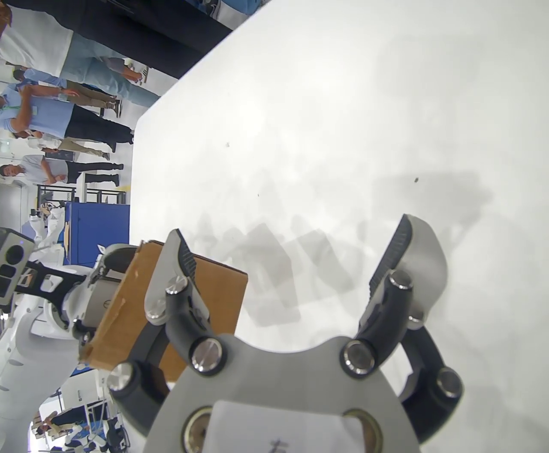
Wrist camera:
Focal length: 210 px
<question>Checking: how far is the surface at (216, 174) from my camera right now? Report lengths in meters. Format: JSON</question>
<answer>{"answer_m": 0.327}</answer>
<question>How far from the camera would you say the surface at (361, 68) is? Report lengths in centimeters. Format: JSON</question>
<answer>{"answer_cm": 18.4}</answer>
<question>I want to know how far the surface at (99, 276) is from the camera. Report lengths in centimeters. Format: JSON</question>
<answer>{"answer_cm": 19.4}</answer>
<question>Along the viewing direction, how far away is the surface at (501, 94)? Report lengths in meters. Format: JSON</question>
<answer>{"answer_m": 0.125}</answer>
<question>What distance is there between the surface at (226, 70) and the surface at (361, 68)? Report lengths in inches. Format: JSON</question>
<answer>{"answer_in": 9.1}</answer>
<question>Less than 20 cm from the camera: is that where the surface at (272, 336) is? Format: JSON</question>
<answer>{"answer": false}</answer>
